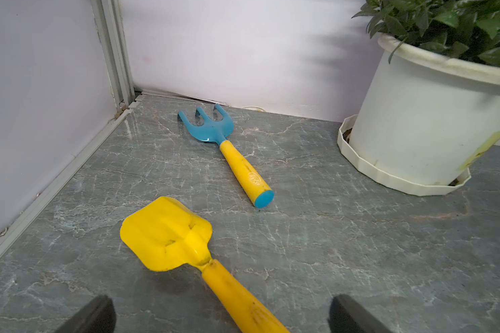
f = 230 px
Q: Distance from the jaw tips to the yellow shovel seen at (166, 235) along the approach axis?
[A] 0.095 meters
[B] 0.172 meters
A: [A] 0.095 meters
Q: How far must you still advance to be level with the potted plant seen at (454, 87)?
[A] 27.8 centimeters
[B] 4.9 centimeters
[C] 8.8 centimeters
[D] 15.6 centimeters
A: [D] 15.6 centimeters
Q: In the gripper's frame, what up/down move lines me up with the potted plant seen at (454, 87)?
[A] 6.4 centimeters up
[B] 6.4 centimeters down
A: [A] 6.4 centimeters up
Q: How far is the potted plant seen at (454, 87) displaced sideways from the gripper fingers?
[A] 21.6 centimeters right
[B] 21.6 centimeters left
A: [A] 21.6 centimeters right
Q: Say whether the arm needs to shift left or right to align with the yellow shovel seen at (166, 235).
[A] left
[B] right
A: [A] left
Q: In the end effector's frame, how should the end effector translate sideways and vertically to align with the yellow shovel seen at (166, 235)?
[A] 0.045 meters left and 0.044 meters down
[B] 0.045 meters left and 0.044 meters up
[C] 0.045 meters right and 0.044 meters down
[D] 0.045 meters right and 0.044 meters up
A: [A] 0.045 meters left and 0.044 meters down
